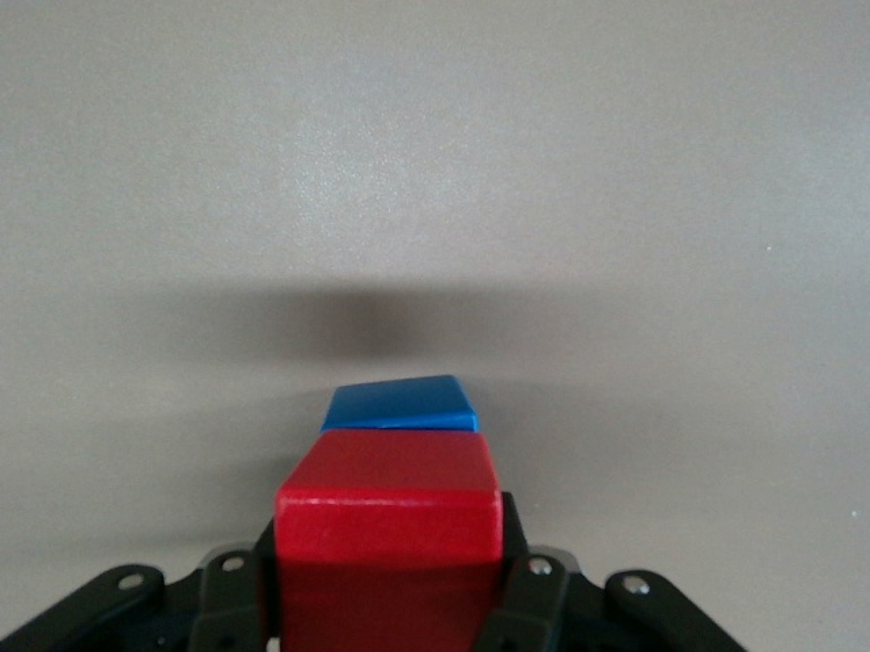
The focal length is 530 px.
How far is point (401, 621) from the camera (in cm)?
12.1
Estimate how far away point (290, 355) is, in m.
0.204
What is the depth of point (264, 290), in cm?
19.9
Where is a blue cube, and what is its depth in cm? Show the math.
Pixel: (401, 405)
Endpoints: (330, 404), (469, 403)
Size in pixels = sqrt((469 - 330)**2 + (404 - 403)**2) = 139 px
Physical size ~ 4.9 cm
Distance = focal length * physical size / size in pixels = 530 * 4.9 / 139 = 18.7 cm
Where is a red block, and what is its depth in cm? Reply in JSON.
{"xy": [389, 530], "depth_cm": 11.9}
